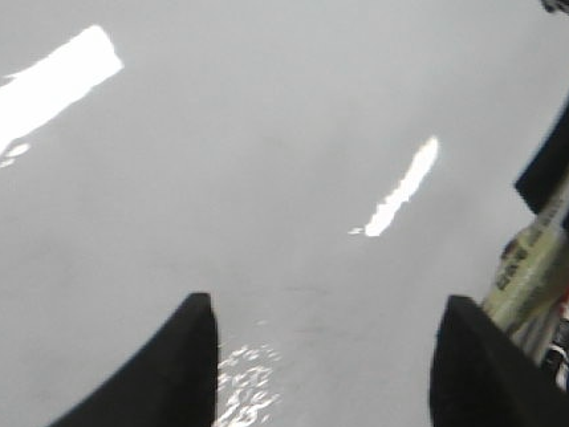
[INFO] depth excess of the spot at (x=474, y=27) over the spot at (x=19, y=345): 18 centimetres
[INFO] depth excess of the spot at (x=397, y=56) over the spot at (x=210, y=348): 33 centimetres
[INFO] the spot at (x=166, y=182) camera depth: 34 centimetres
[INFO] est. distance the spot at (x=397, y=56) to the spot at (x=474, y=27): 8 centimetres
